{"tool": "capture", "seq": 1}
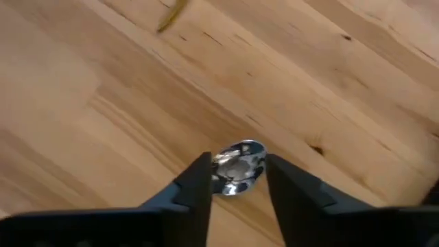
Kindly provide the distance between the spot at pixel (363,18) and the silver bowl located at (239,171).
6.0 in

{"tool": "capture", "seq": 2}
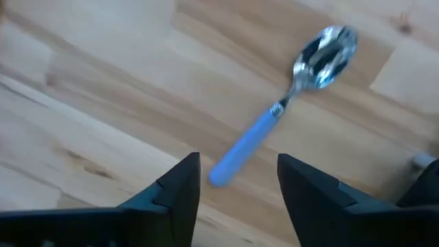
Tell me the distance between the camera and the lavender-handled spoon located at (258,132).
7.6 in

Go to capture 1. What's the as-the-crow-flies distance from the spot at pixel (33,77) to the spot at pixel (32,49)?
0.8 in

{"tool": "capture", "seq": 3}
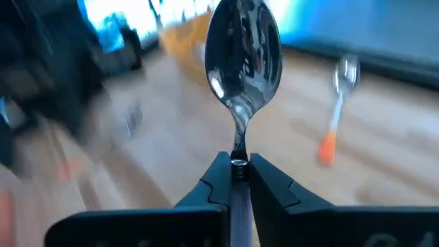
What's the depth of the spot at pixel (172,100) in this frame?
16.0 in

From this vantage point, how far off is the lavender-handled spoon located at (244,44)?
4.0 in

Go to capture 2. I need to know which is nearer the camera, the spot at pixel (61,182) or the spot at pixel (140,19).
The spot at pixel (140,19)

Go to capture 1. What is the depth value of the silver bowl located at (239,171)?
6.3 in

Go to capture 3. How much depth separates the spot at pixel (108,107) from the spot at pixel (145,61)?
3.7 in

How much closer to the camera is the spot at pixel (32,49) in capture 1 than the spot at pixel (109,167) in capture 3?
6.3 in

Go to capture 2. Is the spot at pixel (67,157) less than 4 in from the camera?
No

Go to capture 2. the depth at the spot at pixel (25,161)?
9.0 in

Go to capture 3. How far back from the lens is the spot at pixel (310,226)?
1.8 in

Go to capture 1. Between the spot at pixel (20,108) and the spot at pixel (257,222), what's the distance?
8.1 in

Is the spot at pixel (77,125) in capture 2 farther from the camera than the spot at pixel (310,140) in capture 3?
No

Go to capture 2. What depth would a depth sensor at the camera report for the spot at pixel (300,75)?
7.0 in

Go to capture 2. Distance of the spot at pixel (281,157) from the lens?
4.0 in

